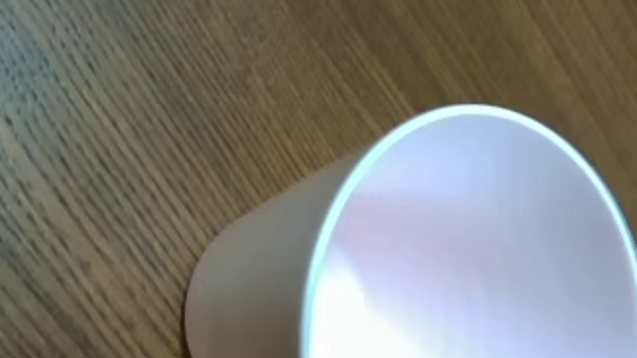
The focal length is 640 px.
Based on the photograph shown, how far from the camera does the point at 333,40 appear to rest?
0.202 meters

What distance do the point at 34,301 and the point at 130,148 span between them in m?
0.046

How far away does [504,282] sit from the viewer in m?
0.148

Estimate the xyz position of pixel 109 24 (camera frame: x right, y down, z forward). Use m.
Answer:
(-0.056, -0.041, 0.167)

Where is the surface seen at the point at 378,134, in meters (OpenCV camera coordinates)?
(0.019, -0.014, 0.205)

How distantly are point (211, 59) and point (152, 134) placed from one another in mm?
28

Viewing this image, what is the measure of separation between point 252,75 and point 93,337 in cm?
8.5

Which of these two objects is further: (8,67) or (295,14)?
(295,14)

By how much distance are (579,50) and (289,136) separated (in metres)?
0.136

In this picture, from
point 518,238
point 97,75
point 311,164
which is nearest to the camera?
point 518,238

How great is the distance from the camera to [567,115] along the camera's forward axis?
25.1cm

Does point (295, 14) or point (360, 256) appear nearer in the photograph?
point (360, 256)

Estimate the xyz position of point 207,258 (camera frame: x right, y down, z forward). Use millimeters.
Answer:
(-28, 20, 155)

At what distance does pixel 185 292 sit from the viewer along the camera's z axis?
16.7cm

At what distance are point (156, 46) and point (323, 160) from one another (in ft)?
0.193

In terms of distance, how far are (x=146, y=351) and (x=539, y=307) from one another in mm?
95

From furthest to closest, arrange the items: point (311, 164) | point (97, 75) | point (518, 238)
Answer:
point (311, 164), point (97, 75), point (518, 238)

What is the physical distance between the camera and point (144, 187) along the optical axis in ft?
0.543

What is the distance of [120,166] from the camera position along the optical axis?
0.163 metres

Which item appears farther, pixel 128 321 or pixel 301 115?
pixel 301 115

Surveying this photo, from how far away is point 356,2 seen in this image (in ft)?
0.683

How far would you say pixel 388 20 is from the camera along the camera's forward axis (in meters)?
0.214

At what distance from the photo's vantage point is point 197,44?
0.587ft
